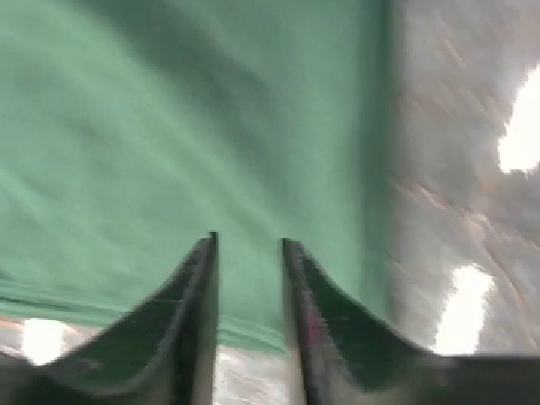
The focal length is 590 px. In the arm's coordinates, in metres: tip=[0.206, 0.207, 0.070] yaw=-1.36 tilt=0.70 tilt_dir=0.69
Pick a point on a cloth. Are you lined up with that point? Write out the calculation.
Cloth: pixel (115, 15)
Going straight down, the gripper lands at: (315, 185)
Offset right in the image ≈ -0.076 m
Offset up in the image ≈ 0.058 m
Image right, in the arm's axes = (cos(yaw), sin(yaw)) = (cos(-1.36), sin(-1.36)) = (0.209, -0.978)
Image up, in the arm's axes = (-sin(yaw), cos(yaw)) = (0.978, 0.209)
Move = offset right · image right + offset up · image up = -0.076 · (0.209, -0.978) + 0.058 · (0.978, 0.209) = (0.041, 0.086) m
New position = tip + move = (0.206, 0.207) + (0.041, 0.086) = (0.247, 0.293) m
Length of the move = √(0.041² + 0.086²) = 0.095 m
Lined up (within 0.02 m)? 0.095 ≥ 0.02, so no
